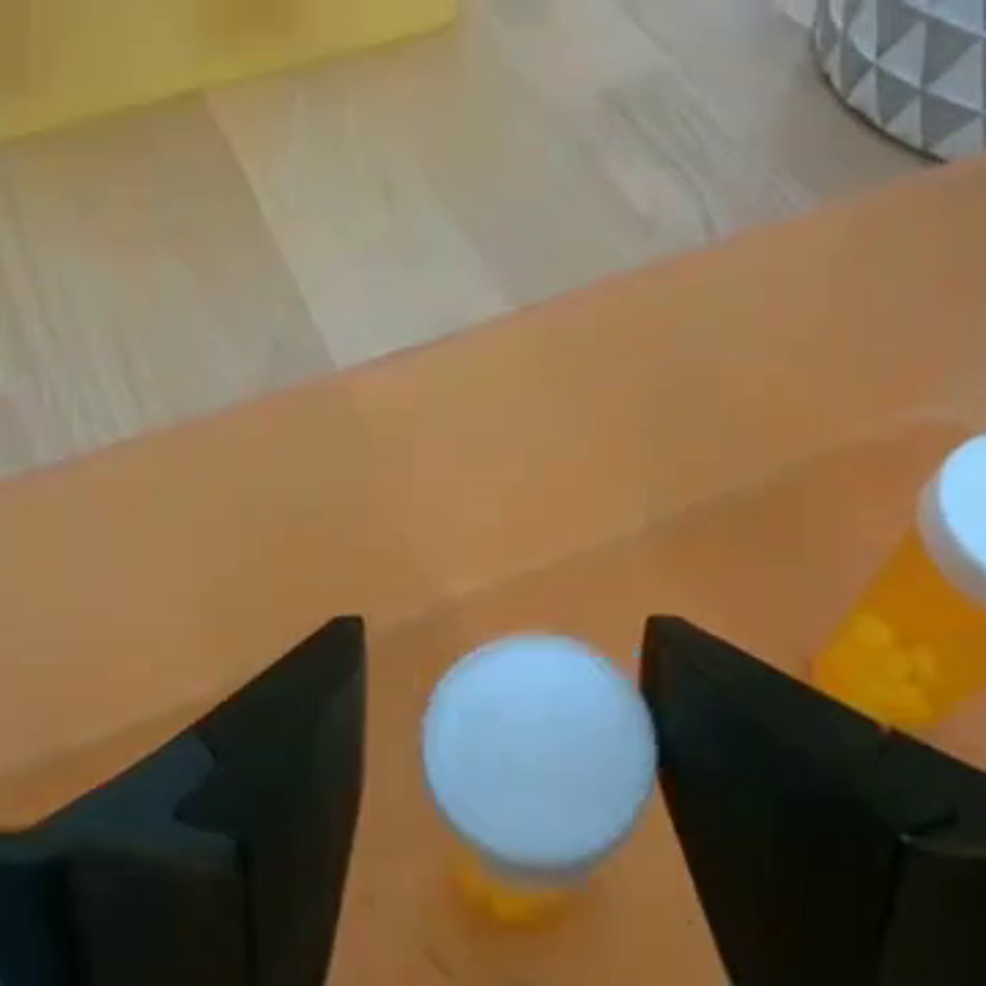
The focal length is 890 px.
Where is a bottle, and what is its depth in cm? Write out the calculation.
Pixel: (538, 743)
Endpoints: (504, 639), (582, 887)
Size in pixels = √((582 - 504)² + (887 - 639)²) = 260 px
Actual size ≈ 2.9 cm
Depth = focal length · actual size / size in pixels = 890 · 2.9 / 260 = 9.9 cm
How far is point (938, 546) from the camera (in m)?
0.115
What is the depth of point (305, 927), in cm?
7.5
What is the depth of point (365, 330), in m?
0.223
